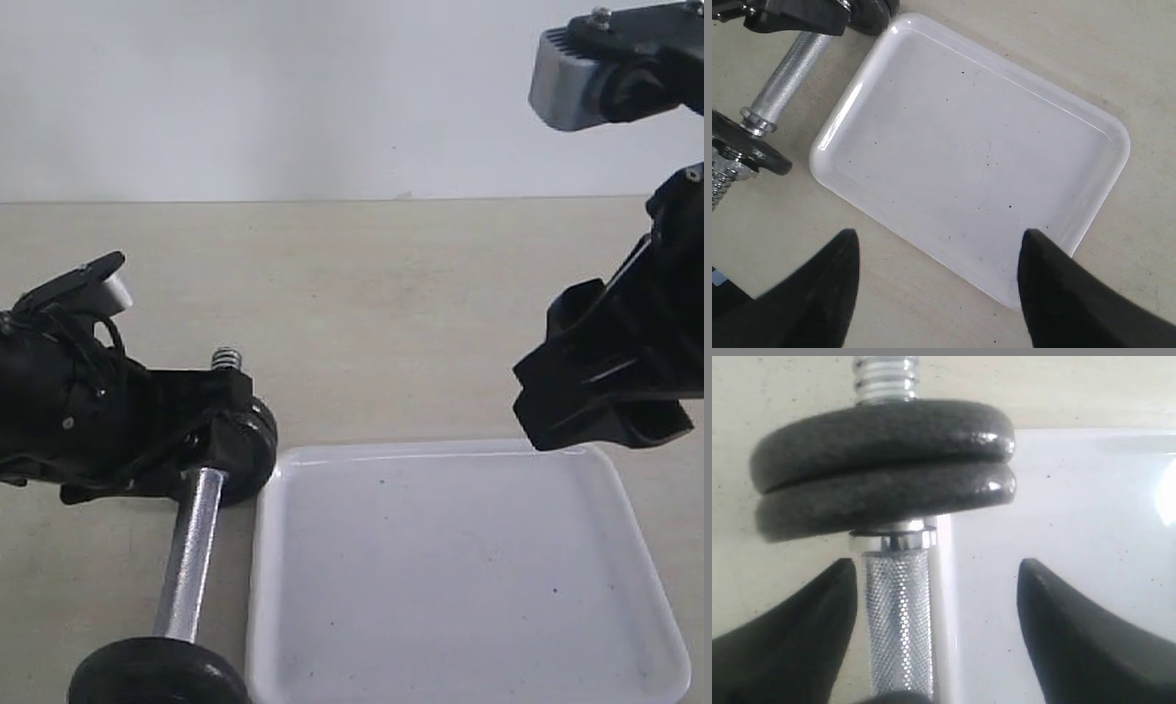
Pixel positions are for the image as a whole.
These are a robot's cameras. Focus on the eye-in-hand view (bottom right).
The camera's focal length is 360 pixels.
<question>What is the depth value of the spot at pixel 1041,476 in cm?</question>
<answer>about 23.5 centimeters</answer>
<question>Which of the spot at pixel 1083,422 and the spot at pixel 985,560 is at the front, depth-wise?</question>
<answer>the spot at pixel 985,560</answer>
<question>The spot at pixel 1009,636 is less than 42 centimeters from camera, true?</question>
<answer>yes</answer>
